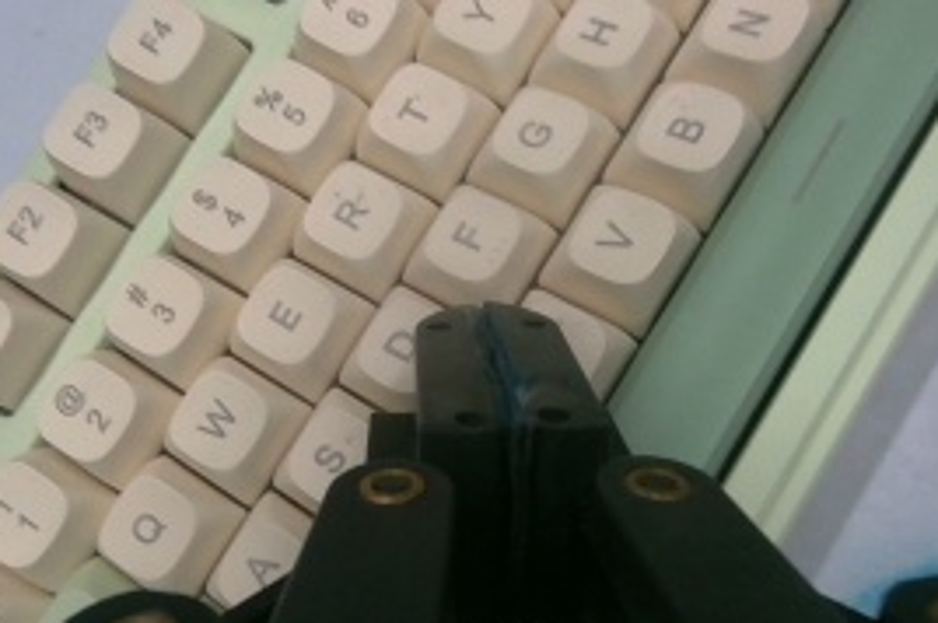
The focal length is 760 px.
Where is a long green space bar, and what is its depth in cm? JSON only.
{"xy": [782, 225], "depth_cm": 13.2}
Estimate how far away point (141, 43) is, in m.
0.17
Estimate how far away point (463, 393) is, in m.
0.10
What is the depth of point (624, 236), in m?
0.13
